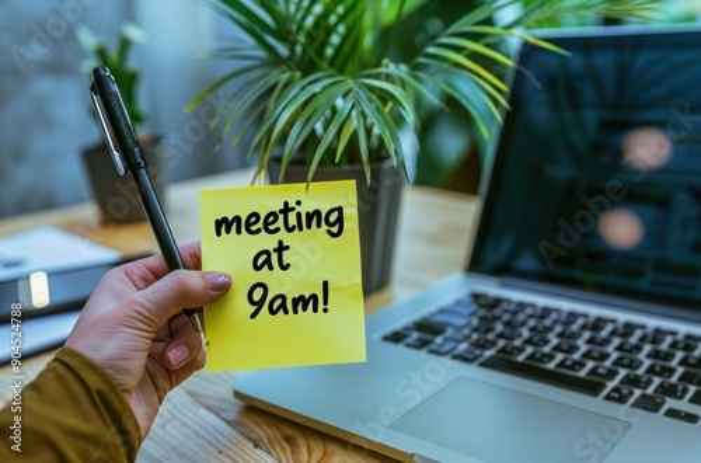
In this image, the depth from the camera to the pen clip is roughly 52.8 centimetres.
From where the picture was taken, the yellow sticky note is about 52.2 centimetres away.
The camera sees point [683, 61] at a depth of 71.4 centimetres.
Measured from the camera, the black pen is 51.6 centimetres away.
